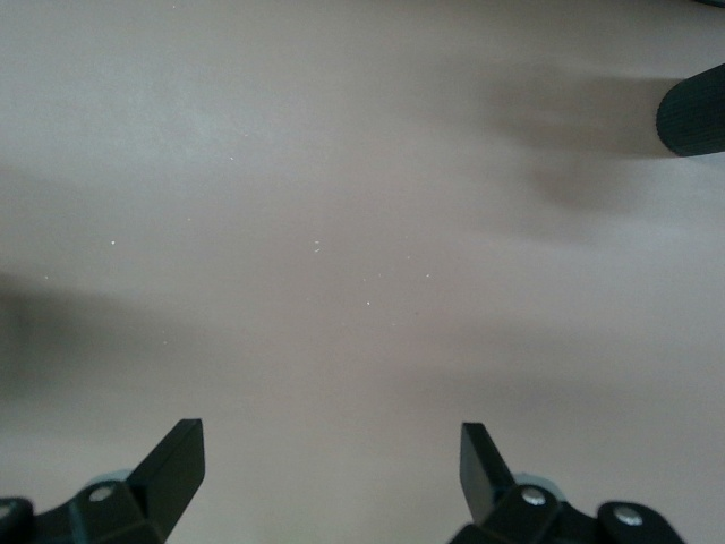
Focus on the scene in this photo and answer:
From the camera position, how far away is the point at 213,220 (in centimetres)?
56.2

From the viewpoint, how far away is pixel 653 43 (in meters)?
0.536

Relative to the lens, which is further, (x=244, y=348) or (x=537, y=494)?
(x=244, y=348)

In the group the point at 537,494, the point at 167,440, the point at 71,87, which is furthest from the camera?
the point at 71,87

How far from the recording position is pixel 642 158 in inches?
21.92

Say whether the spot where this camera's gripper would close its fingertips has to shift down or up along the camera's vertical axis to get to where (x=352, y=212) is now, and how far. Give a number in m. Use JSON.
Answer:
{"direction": "up", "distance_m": 0.138}

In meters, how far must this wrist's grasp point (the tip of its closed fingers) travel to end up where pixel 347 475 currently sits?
0.509

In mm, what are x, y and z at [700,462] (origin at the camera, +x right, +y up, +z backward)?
(480, -271, -622)

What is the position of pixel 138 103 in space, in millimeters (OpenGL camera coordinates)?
(-281, 211, -538)

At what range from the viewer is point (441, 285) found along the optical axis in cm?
57.9

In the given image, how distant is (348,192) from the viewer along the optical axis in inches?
21.99

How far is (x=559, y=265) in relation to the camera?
1.892 feet

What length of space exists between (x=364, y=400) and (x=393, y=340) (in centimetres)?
9.4

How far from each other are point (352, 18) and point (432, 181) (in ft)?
0.717

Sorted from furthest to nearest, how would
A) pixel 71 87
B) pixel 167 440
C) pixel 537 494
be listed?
1. pixel 71 87
2. pixel 167 440
3. pixel 537 494

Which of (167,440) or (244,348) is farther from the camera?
(244,348)

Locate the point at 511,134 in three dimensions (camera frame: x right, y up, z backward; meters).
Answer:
(0.184, 0.176, -0.550)

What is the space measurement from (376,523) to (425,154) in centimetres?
52.1

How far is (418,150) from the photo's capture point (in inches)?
21.73

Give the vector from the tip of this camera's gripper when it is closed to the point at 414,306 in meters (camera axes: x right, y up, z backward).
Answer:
(0.075, 0.016, -0.419)

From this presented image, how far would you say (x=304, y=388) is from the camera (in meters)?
0.598

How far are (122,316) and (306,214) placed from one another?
281mm

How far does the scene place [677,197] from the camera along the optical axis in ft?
1.853

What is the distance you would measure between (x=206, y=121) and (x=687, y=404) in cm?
75.0

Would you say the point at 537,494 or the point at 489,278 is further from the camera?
the point at 489,278

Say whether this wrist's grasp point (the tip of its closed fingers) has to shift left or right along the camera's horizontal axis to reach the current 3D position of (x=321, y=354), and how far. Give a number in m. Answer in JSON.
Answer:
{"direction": "left", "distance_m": 0.049}

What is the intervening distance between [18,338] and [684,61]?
93.1 cm
